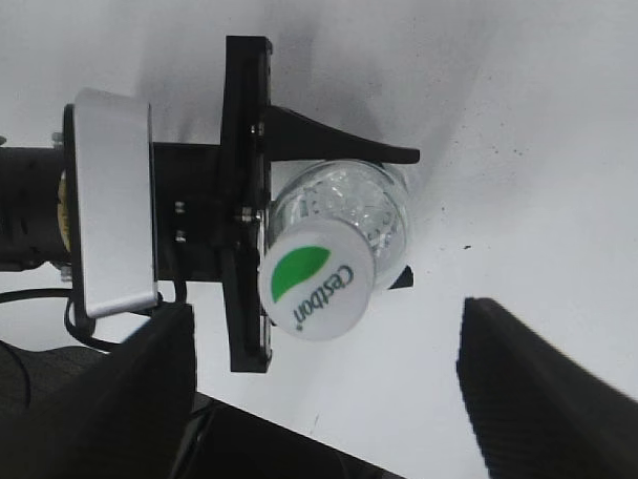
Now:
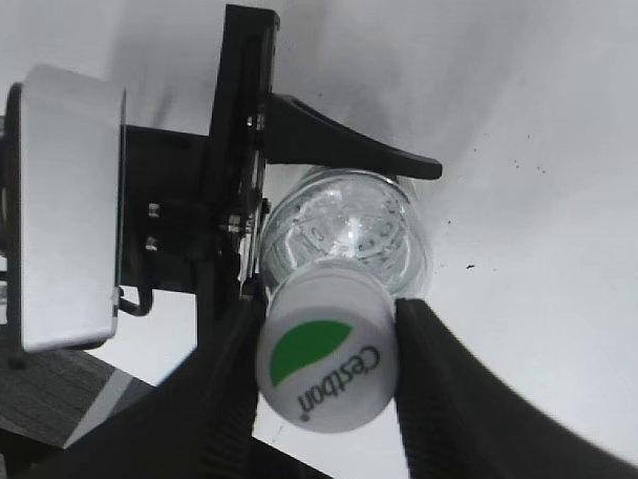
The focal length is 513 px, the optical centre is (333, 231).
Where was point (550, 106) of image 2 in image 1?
[518, 95]
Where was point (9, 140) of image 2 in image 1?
[67, 145]
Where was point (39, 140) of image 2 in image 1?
[89, 144]
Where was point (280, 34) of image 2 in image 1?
[274, 57]
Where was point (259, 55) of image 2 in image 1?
[257, 74]
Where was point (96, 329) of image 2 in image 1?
[141, 294]
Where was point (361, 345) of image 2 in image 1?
[338, 265]
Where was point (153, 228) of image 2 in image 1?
[181, 222]
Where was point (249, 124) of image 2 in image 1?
[252, 132]
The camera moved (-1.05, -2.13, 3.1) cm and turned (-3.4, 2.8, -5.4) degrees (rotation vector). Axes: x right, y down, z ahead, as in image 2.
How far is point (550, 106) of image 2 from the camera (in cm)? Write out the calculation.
Match in image 1: (518, 95)
Lens distortion: small
With the camera's turn undone = (518, 95) rotated by (3.4, -2.8, 5.4) degrees = (506, 82)
Shift in x = 506 - 550 = -44 px
Pixels from centre = 506 - 333 = 173 px
Depth = (focal length × move right - pixels from centre × move ahead) / shift = (513 × (-1.05) - 173 × 3.1) / (-44) = (-538.65 - 536.3) / (-44) = -1074.95 / (-44) = 24.4 cm
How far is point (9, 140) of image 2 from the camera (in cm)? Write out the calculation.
Match in image 1: (67, 145)
Lens distortion: small
With the camera's turn undone = (67, 145) rotated by (3.4, -2.8, 5.4) degrees = (42, 84)
Shift in y = 84 - 140 = -56 px
Pixels from centre = 84 - 231 = -147 px
Depth = (focal length × move down - pixels from centre × move ahead) / shift = (513 × (-2.13) - (-147) × 3.1) / (-56) = (-1092.69 - (-455.7)) / (-56) = -636.99 / (-56) = 11.4 cm
